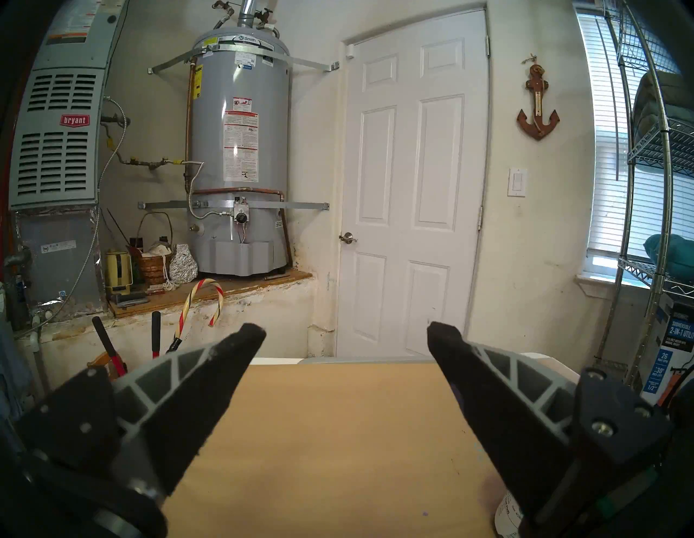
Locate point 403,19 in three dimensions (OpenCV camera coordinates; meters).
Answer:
(0.303, -1.316, 1.178)

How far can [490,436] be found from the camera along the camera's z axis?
2.89 inches

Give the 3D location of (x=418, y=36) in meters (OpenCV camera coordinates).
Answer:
(0.372, -1.195, 1.176)

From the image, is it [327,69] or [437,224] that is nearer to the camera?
[437,224]

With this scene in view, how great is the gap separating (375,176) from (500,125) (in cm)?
66.0

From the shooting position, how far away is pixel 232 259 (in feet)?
4.724

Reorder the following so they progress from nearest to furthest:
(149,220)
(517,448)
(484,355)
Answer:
(517,448) → (484,355) → (149,220)

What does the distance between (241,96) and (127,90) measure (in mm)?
785

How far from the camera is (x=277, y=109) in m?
1.522

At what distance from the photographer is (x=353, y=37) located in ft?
4.505

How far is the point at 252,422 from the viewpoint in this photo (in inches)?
11.92

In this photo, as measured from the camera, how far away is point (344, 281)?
1681mm

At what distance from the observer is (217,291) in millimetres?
1301

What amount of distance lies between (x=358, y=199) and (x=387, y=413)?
134.9cm

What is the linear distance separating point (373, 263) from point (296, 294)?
0.534 metres

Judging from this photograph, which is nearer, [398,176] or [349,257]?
[398,176]

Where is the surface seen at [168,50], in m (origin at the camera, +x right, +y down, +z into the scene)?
(-1.192, -1.461, 1.394)

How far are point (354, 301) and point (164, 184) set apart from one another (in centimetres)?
145.9

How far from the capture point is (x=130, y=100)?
131.1 centimetres

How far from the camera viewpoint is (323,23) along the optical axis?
1489 millimetres

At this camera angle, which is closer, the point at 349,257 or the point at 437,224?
the point at 437,224

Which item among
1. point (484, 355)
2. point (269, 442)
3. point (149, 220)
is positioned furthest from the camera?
point (149, 220)

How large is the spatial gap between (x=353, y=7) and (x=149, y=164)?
1570mm
